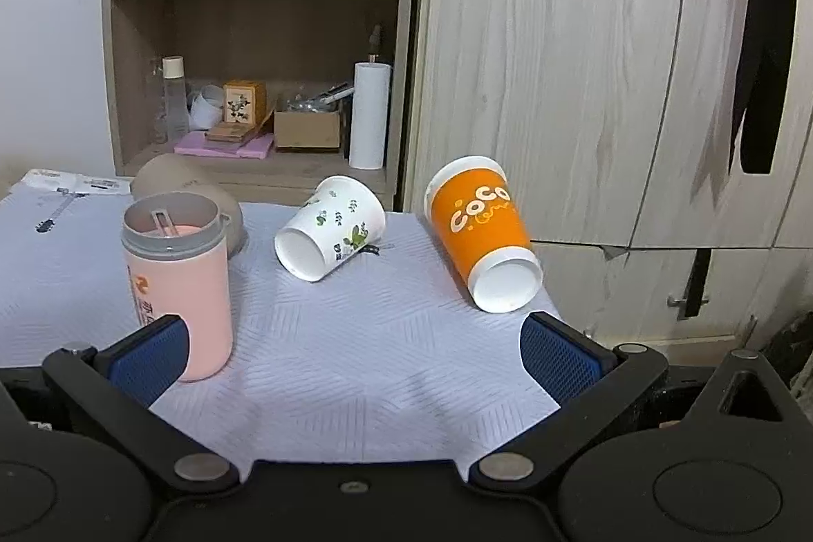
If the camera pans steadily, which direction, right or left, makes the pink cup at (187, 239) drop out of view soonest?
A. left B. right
B
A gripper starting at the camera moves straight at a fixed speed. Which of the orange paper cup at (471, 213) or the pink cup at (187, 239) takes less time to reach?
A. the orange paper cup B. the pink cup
B
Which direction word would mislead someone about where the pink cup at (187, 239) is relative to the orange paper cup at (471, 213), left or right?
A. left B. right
B
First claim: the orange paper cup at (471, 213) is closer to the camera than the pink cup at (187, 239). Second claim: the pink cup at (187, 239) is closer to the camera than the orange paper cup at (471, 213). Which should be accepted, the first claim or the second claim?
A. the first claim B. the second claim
B
